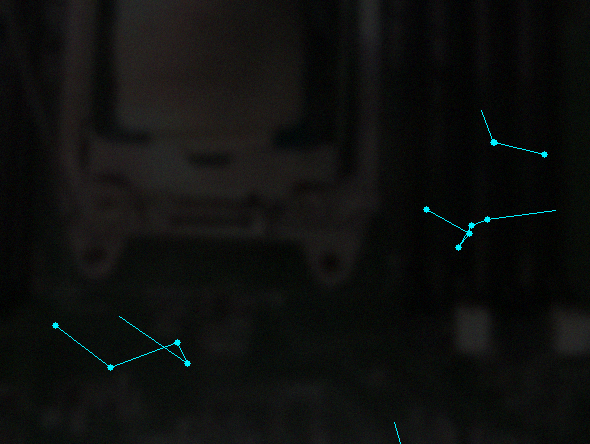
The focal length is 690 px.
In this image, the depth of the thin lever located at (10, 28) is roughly 16.5cm.
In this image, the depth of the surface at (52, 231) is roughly 16.6cm.
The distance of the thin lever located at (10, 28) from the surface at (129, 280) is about 6.8cm.
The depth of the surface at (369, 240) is 16.3cm.
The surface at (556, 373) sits 16.1cm from the camera.
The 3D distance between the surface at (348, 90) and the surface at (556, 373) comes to 8.2cm.
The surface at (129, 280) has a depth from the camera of 16.5cm.
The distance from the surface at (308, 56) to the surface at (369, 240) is 4.5cm.
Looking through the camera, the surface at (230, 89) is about 15.7cm away.
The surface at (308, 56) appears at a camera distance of 15.9cm.
